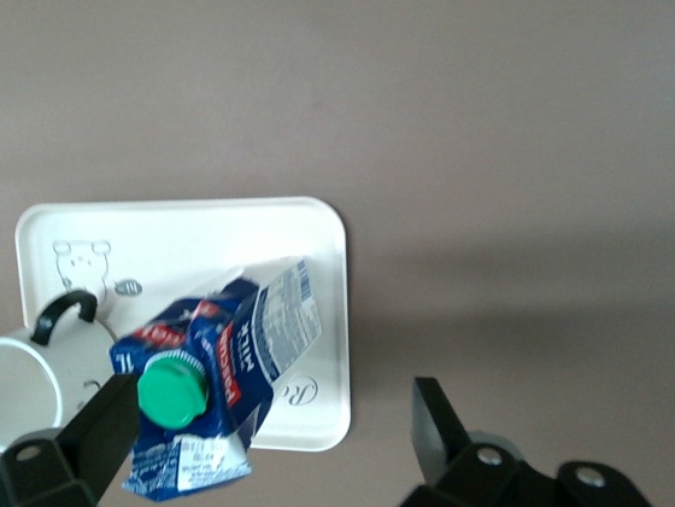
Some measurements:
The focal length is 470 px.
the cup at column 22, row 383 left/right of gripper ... Left
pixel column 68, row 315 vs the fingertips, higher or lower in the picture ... Higher
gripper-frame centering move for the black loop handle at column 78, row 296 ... Left: 18 cm, then down: 3 cm
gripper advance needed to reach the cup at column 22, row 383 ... 24 cm
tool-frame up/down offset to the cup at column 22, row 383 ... Down: 11 cm
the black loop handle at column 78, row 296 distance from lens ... 39 cm
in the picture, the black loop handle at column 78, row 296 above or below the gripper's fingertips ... Above
